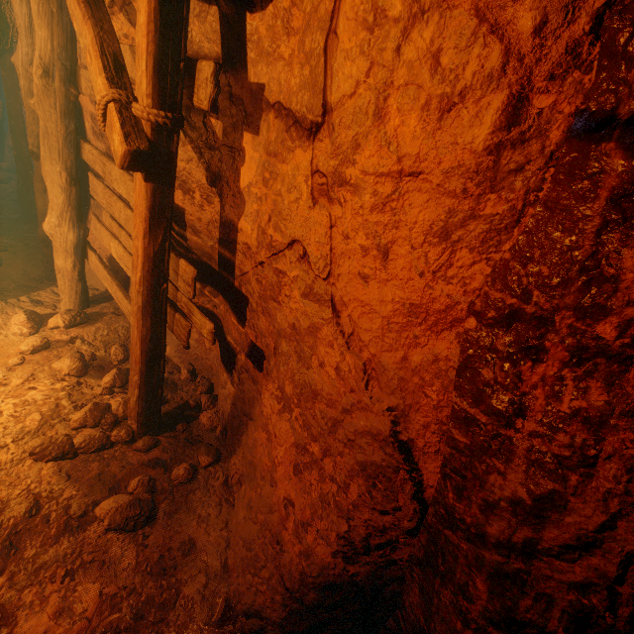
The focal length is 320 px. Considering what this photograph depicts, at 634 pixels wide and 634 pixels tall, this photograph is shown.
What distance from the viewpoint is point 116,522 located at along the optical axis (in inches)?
99.6

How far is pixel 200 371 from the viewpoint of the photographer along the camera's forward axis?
4.31 meters

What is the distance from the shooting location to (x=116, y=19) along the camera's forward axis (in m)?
2.55

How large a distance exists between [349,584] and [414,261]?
200 cm

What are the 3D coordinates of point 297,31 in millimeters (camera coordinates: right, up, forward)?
(-107, 1576, 1748)

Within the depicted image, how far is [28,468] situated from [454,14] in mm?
4073

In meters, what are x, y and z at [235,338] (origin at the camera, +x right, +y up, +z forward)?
(-0.84, -0.22, 3.24)

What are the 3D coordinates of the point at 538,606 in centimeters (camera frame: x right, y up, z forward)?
(82, -107, 117)

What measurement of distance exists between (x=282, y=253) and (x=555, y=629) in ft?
7.26

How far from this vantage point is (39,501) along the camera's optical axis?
8.34 feet

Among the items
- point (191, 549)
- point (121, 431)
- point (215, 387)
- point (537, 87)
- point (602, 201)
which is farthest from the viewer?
point (215, 387)

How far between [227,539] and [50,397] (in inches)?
94.6

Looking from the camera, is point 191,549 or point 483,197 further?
point 191,549

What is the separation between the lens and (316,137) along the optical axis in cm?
173

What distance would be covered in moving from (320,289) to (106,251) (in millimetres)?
4735

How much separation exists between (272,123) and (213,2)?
2.79 ft

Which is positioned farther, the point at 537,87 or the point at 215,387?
the point at 215,387

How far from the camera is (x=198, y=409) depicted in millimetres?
3873

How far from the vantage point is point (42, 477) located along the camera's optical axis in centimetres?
266

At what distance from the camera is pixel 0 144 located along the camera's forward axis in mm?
8297

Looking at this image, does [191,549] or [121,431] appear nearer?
[191,549]

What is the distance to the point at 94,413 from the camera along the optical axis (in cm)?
312

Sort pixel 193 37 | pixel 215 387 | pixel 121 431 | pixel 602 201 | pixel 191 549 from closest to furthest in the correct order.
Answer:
pixel 602 201 → pixel 193 37 → pixel 191 549 → pixel 121 431 → pixel 215 387
